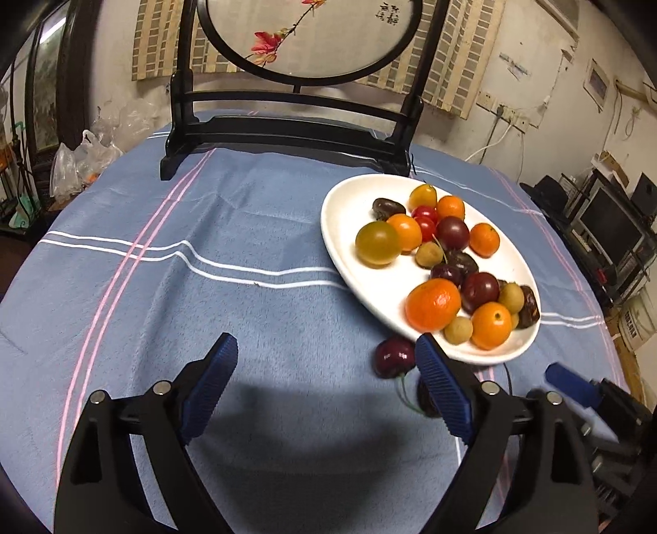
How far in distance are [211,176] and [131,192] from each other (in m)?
0.111

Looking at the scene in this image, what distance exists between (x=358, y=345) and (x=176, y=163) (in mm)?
339

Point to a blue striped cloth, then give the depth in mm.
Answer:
[205,247], 205 mm

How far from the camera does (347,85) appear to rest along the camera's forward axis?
802 mm

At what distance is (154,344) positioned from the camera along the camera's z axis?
0.131 meters

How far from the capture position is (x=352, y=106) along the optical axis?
301mm

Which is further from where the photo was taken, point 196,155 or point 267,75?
point 196,155

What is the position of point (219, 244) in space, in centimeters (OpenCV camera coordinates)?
(-9.5, -2.3, 21.2)

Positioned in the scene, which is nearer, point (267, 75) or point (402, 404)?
point (402, 404)

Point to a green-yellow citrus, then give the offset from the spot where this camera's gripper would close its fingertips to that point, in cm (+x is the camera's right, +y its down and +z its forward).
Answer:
(377, 242), offset (4.2, -5.7, 7.2)

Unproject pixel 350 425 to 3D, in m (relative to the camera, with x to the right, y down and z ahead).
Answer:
(0.015, 0.097, 0.135)

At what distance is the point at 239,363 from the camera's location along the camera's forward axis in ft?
0.491

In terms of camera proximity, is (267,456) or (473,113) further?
(473,113)

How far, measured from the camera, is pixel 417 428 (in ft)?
0.451

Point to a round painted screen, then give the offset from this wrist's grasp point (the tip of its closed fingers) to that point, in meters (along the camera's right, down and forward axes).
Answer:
(288, 136), offset (-0.055, -0.230, 0.200)

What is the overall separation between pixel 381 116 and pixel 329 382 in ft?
1.141

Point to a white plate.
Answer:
(357,284)

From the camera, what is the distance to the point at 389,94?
0.821m

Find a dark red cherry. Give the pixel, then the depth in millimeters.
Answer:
[394, 356], 150 millimeters

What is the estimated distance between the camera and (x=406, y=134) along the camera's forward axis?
327mm

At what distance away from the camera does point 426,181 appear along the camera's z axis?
405mm

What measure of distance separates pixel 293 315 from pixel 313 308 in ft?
0.052
